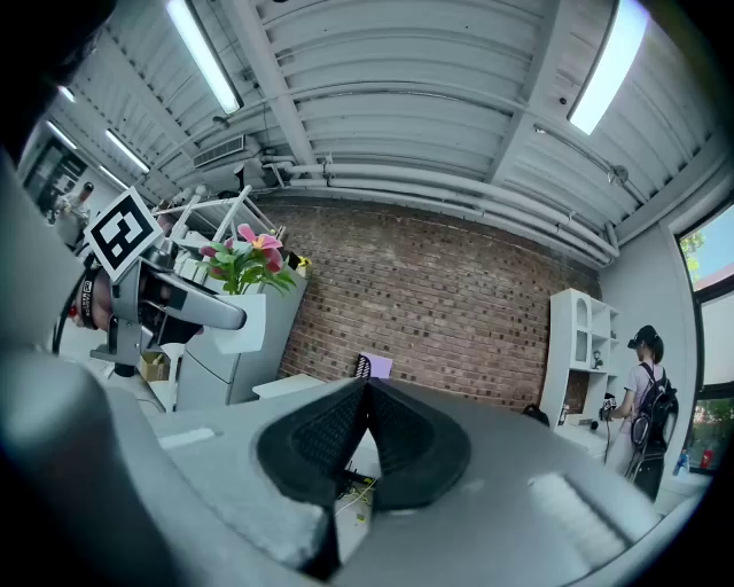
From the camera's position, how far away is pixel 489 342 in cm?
123.8

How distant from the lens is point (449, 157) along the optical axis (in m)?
1.356

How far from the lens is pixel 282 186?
1.755m

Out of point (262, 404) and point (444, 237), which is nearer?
point (262, 404)

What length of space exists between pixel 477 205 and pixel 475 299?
2.837 feet

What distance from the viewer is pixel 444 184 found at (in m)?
1.263

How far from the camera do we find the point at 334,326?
141.2cm

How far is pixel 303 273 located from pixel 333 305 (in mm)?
371

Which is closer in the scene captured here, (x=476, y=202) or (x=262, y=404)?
(x=262, y=404)

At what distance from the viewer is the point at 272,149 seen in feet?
5.289

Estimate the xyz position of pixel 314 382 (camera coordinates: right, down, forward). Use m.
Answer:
(-0.399, 0.684, 1.197)

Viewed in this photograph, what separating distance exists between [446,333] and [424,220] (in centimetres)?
109.7

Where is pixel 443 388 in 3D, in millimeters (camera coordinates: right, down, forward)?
(585, 746, 1183)

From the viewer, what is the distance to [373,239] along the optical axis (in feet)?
5.298

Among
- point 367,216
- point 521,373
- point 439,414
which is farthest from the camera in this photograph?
point 367,216

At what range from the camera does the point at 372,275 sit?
1.506 meters

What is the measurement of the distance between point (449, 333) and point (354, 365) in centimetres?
79.2
